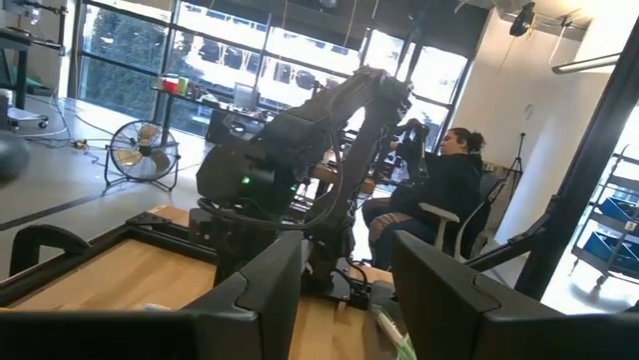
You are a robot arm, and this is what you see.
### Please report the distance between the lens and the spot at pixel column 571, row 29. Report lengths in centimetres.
382.4 cm

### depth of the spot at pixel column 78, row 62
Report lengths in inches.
177.0 in

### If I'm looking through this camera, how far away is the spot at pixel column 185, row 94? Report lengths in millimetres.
3896 mm

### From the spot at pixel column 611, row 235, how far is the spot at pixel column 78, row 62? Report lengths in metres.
7.076 m

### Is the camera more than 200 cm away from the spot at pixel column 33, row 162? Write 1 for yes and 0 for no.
1

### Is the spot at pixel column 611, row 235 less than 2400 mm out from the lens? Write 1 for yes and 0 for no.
0

